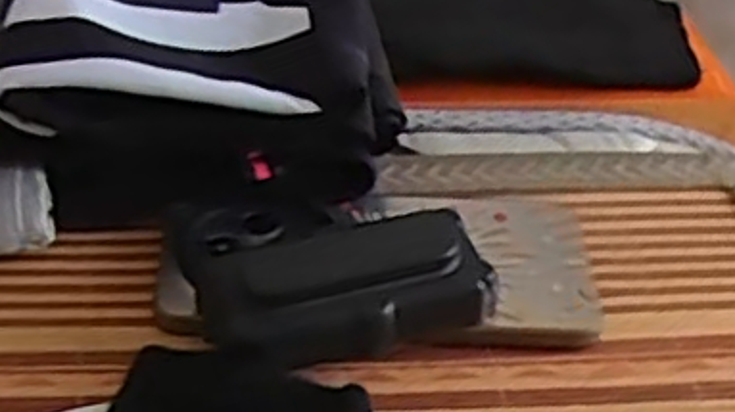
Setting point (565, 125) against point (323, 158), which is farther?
point (565, 125)

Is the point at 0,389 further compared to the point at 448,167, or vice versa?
the point at 448,167

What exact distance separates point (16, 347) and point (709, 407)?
0.259 m

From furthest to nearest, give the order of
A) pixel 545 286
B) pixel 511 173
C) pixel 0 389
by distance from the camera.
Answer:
pixel 511 173 > pixel 545 286 > pixel 0 389

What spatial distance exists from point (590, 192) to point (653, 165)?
1.50 inches

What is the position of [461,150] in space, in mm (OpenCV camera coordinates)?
(45, -26, 566)

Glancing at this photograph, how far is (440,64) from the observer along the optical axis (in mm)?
618

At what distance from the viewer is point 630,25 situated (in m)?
0.660

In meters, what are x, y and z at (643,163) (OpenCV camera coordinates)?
(0.127, -0.020, 0.556)

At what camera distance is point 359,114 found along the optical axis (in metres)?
0.491

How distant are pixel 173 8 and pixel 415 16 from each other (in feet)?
0.531

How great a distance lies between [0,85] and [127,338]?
0.110 metres

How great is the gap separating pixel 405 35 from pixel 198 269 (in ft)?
0.707

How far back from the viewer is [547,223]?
0.521 metres

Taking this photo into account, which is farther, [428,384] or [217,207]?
[217,207]

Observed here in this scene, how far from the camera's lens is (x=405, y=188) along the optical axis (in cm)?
53.1

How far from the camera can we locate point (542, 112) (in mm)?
595

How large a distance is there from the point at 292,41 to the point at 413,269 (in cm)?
12.3

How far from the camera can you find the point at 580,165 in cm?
55.0

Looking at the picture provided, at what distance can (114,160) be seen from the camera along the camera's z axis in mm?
481

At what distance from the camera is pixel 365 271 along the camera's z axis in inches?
17.26

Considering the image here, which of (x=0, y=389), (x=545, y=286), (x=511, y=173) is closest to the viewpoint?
(x=0, y=389)

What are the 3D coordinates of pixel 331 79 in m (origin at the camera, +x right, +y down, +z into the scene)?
(-0.015, -0.052, 0.489)
